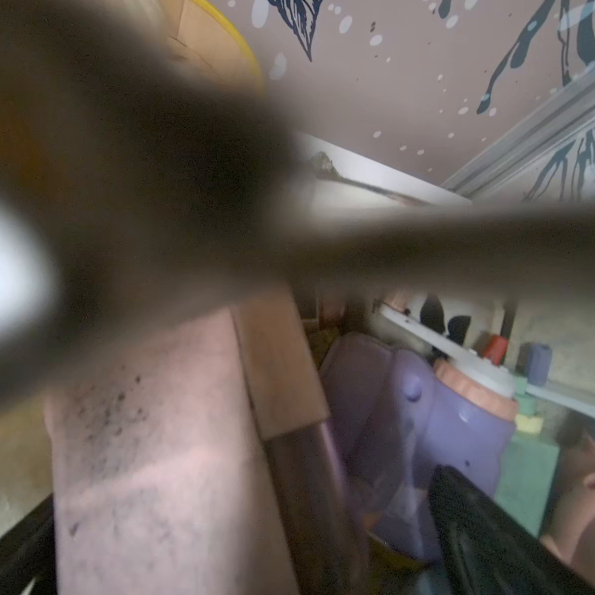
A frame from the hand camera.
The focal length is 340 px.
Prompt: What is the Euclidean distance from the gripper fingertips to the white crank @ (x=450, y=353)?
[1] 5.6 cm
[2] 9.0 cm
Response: [2]

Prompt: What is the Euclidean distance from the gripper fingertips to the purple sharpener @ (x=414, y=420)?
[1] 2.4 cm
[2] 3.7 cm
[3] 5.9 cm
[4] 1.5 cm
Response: [3]

